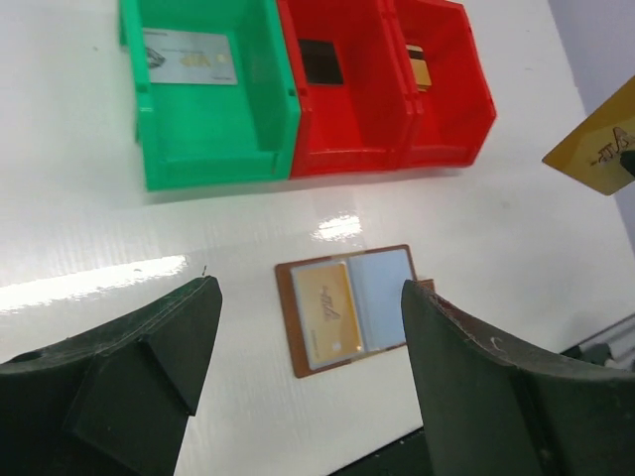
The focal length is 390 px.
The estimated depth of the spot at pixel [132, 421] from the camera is 8cm.
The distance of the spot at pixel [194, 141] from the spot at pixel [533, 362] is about 34cm.
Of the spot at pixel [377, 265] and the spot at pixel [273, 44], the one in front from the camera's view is the spot at pixel [273, 44].
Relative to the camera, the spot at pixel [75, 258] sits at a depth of 29cm.
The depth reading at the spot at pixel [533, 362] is 7cm.
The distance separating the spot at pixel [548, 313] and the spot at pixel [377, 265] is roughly 28cm.
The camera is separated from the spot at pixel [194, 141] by 35cm.
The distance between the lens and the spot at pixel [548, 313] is 51cm.
